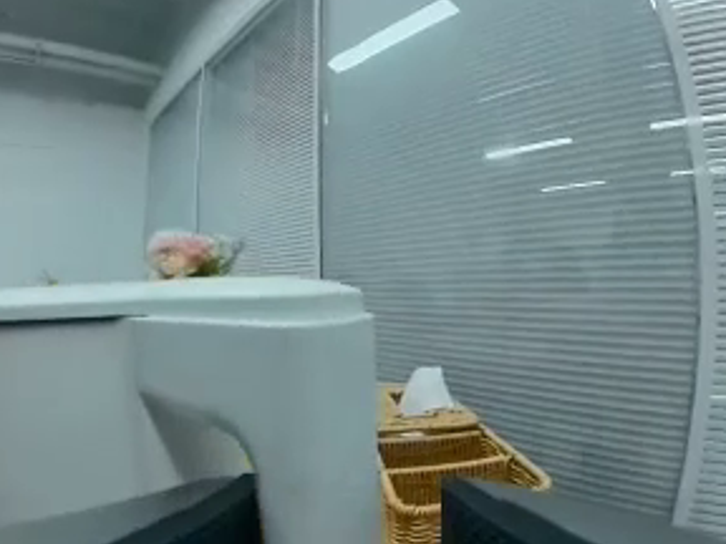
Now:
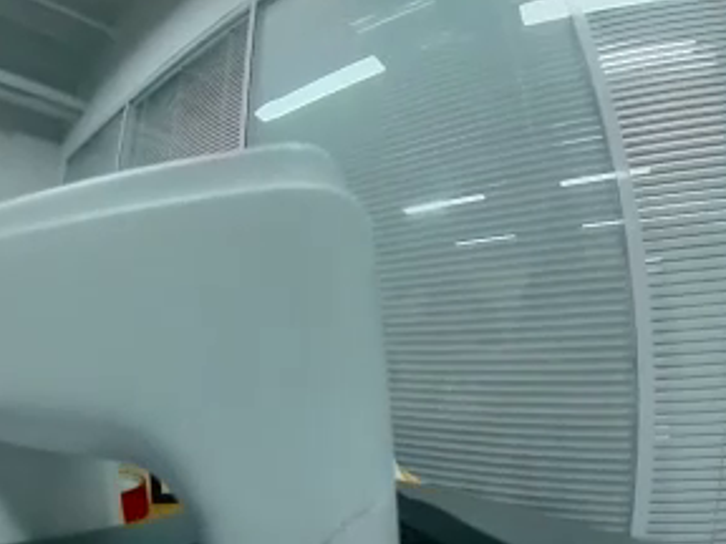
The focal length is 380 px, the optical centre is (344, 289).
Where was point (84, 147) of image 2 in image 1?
[166, 111]
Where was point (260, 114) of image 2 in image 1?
[334, 65]
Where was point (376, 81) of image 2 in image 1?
[449, 25]
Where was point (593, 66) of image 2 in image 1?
[661, 3]
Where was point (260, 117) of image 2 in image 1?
[334, 67]
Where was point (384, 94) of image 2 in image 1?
[457, 38]
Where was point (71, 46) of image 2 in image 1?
[142, 16]
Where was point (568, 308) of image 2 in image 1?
[636, 258]
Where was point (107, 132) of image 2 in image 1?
[186, 95]
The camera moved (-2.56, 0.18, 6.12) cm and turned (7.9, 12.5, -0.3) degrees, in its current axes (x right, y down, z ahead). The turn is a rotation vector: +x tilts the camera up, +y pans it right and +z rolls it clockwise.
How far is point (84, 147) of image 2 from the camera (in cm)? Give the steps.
Match in image 1: (166, 111)
Lens distortion: too large to triangulate
Estimated depth ≈ 239.0 cm
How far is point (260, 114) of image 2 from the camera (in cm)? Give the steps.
Match in image 1: (334, 65)
Lens distortion: too large to triangulate
Estimated depth ≈ 129.2 cm
